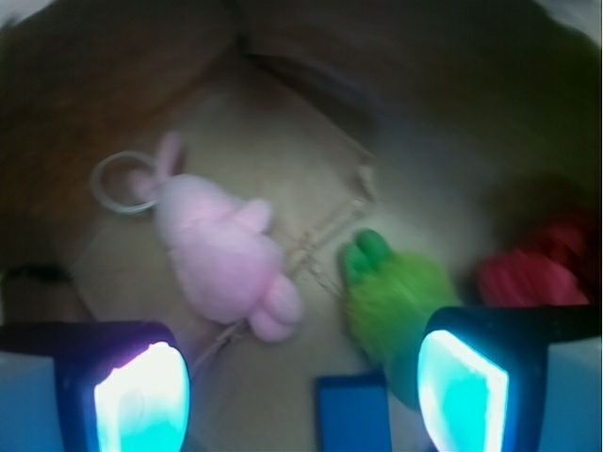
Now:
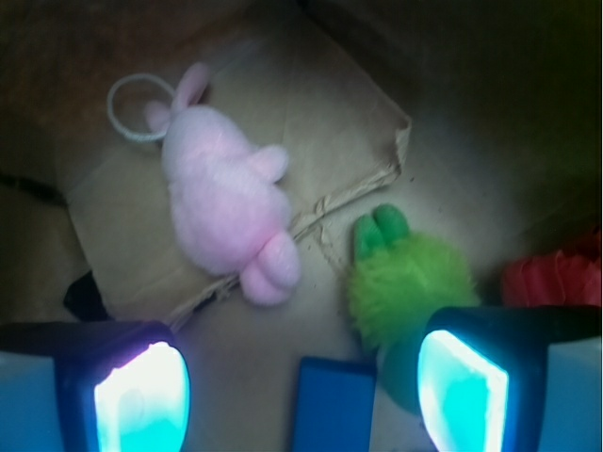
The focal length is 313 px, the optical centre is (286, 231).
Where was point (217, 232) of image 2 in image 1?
[222, 290]
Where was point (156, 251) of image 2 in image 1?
[166, 310]
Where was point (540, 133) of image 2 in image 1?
[487, 144]
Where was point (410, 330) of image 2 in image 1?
[407, 342]
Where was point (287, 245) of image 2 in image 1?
[287, 288]
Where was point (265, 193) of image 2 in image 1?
[258, 247]
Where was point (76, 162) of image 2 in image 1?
[72, 240]
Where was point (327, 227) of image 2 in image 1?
[316, 257]
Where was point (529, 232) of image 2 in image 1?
[494, 228]
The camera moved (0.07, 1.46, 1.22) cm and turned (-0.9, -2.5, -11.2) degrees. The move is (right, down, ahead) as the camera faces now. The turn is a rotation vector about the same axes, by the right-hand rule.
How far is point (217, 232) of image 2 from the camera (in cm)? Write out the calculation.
Same point in image 1: (222, 290)
Lens distortion: small
Without the rotation = (222, 290) rotated by (0.9, 2.5, 11.2) degrees = (227, 272)
Disparity in y = 272 - 232 = 40 px
Pixels from centre = 272 - 231 = 41 px
Depth = (focal length * move down - pixels from centre * move ahead) / disparity = (313 * 1.46 - 41 * 1.22) / 40 = (456.98 - 50.02) / 40 = 406.96 / 40 = 10.2 cm
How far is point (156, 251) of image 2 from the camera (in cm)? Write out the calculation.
Same point in image 1: (166, 310)
Lens distortion: small
Without the rotation = (166, 310) rotated by (0.9, 2.5, 11.2) degrees = (169, 281)
Disparity in y = 281 - 251 = 30 px
Pixels from centre = 281 - 231 = 50 px
Depth = (focal length * move down - pixels from centre * move ahead) / disparity = (313 * 1.46 - 50 * 1.22) / 30 = (456.98 - 61) / 30 = 395.98 / 30 = 13.2 cm
